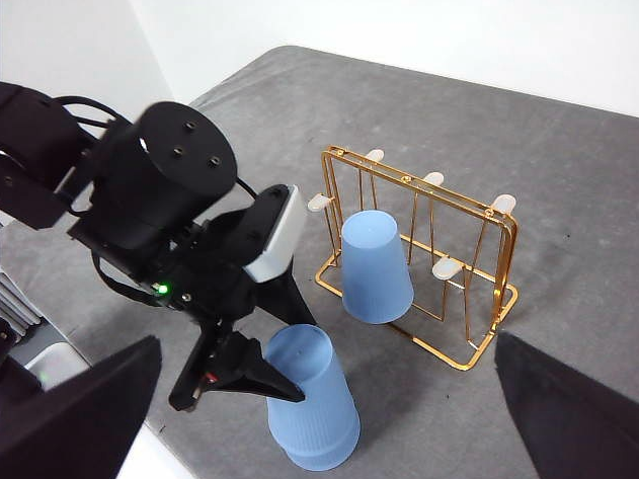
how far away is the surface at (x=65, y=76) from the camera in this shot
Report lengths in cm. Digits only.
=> 136.6
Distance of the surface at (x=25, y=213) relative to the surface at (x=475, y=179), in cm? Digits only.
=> 58.1
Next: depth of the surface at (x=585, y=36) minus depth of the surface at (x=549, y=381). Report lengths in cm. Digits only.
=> 59.5
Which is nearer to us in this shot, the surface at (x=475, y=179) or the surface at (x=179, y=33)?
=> surface at (x=475, y=179)
